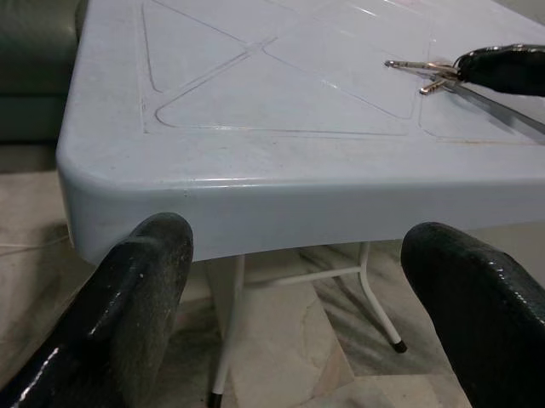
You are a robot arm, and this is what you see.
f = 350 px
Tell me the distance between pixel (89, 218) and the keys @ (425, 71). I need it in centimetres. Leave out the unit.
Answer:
27.9
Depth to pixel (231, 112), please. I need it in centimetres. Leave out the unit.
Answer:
17.0
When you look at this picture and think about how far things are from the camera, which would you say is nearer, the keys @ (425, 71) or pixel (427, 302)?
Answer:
pixel (427, 302)
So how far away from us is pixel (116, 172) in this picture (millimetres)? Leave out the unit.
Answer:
118
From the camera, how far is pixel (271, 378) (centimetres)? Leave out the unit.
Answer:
83.7
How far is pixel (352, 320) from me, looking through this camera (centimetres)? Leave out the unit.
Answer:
97.8
